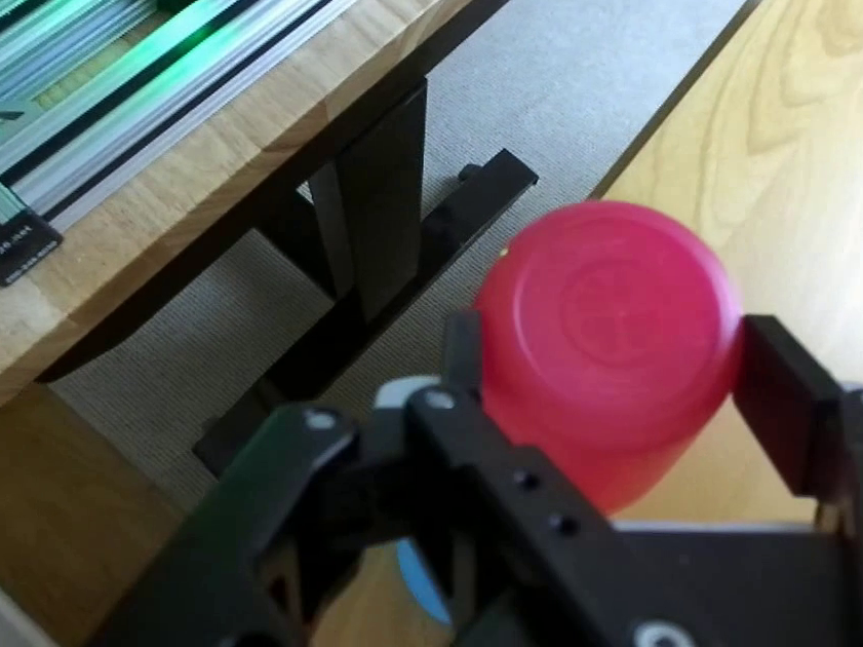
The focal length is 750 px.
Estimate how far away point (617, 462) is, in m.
0.153
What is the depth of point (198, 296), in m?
1.164
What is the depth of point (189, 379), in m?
1.125
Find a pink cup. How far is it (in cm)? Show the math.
Pixel: (607, 303)
Endpoints: (502, 256), (708, 421)
Apparent size = sqrt((708 - 502)^2 + (421 - 256)^2) = 264 px
Physical size: about 5.5 cm
Distance = focal length * physical size / apparent size = 750 * 5.5 / 264 = 15.6 cm
